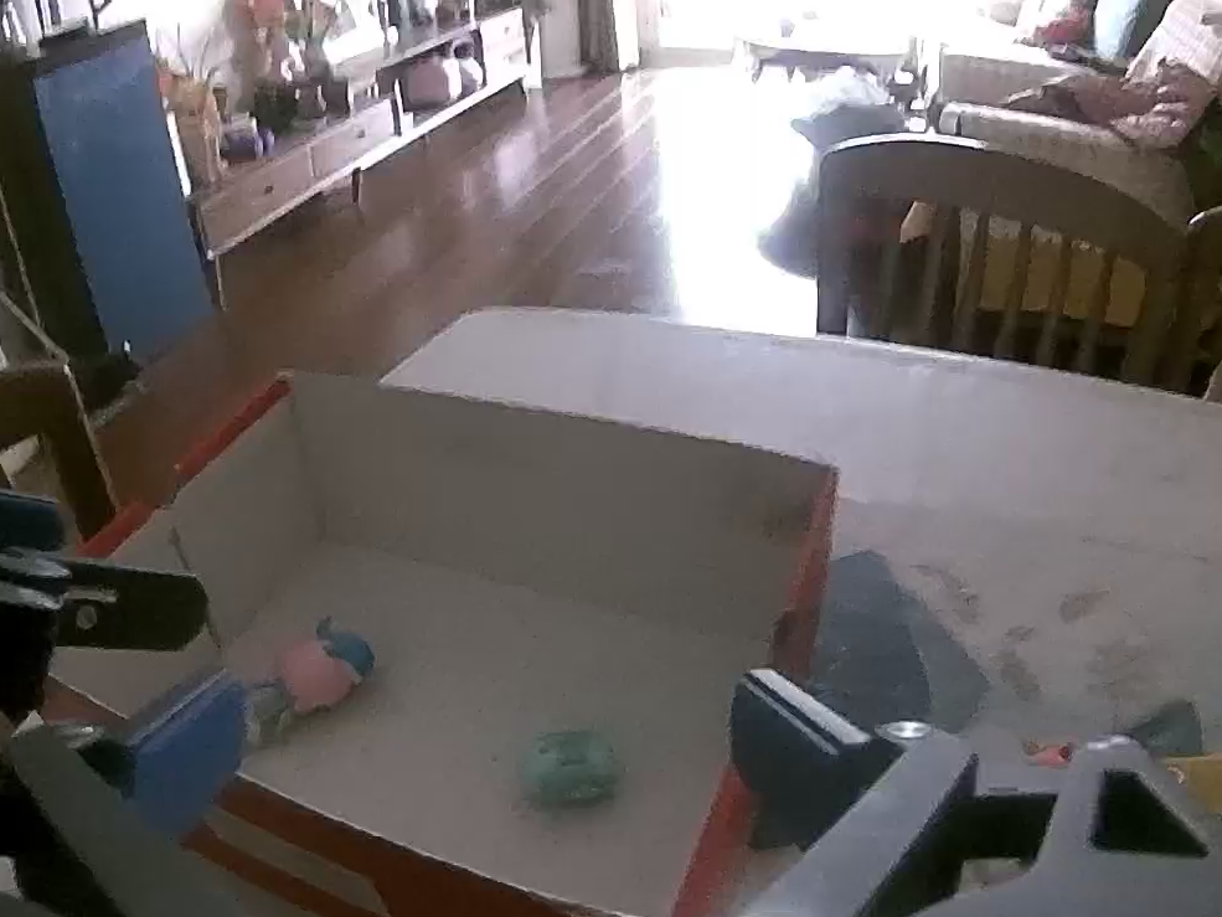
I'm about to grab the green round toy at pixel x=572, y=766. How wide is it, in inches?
1.6 inches
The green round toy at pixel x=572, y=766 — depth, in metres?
0.361 metres
